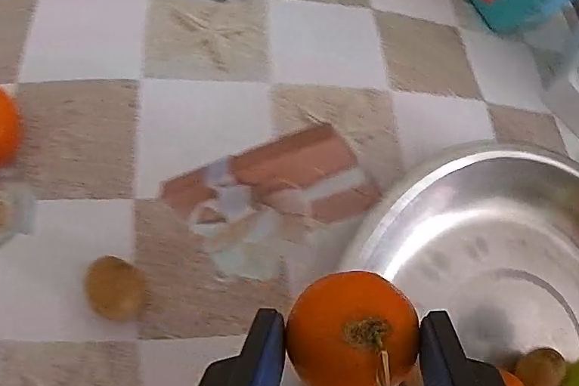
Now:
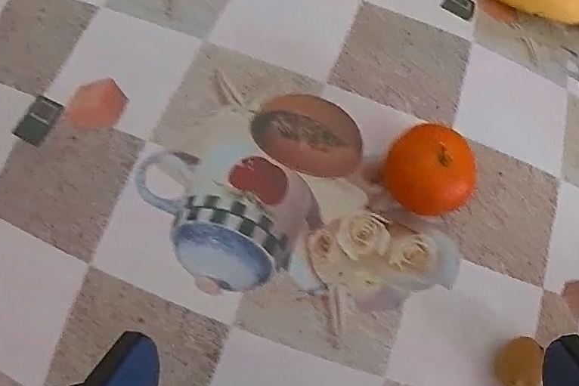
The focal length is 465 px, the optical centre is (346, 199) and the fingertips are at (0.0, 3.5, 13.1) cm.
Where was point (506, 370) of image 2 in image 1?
[102, 298]
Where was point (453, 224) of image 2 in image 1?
[26, 170]
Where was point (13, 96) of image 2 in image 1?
out of view
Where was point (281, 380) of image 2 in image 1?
out of view
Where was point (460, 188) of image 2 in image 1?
out of view
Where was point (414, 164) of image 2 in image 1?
out of view
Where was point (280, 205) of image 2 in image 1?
out of view
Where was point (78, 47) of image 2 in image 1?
out of view
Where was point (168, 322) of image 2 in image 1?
out of view
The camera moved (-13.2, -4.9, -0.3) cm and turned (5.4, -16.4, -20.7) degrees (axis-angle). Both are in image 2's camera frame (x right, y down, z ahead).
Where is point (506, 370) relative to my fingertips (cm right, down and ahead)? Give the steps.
In image 1: (102, 298)
Lens distortion: too large to triangulate
Depth ≈ 18.2 cm
Right of the camera ≈ 6.9 cm
Down from the camera ≈ 7.3 cm
From the fingertips = (right, down, depth) - fingertips = (6.9, 7.3, 18.2) - (0.0, 3.5, 13.1) = (6.9, 3.8, 5.1) cm
If I closed now, would that point be between the fingertips? no
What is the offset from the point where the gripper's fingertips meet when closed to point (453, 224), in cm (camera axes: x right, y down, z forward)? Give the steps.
In image 1: (26, 170)
Lens distortion: too large to triangulate
Depth ≈ 21.4 cm
Right of the camera = (x - centre x) · depth / focal length = (453 - 346) · 21.4 / 465 = 4.9 cm
Down from the camera = (y - centre y) · depth / focal length = (224 - 199) · 21.4 / 465 = 1.2 cm
From the fingertips = (right, down, depth) - fingertips = (4.9, 1.2, 21.4) - (0.0, 3.5, 13.1) = (4.9, -2.3, 8.3) cm
If I closed now, would that point be between the fingertips? no
